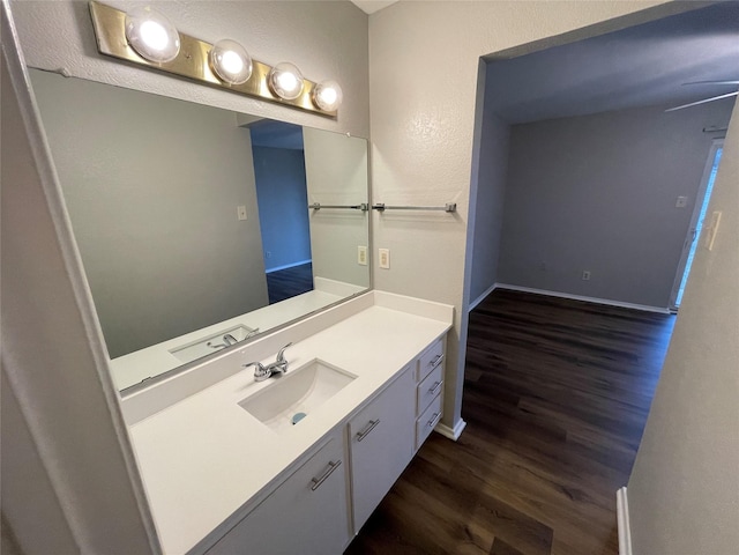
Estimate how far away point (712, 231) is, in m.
0.958
